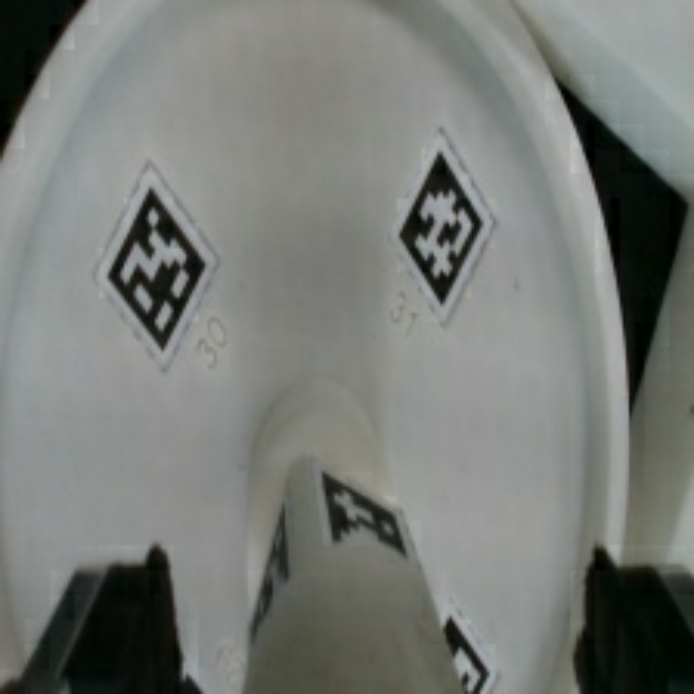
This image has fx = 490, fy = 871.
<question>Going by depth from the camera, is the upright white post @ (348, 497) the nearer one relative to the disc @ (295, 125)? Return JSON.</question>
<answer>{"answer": true}</answer>
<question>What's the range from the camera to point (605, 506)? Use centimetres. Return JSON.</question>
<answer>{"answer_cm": 16.6}</answer>
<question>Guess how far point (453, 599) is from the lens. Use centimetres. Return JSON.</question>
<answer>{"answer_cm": 17.3}</answer>
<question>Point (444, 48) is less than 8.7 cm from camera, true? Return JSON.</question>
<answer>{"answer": false}</answer>
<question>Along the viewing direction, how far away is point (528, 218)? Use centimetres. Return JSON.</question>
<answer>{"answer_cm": 16.3}</answer>
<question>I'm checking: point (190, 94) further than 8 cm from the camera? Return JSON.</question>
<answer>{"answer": true}</answer>
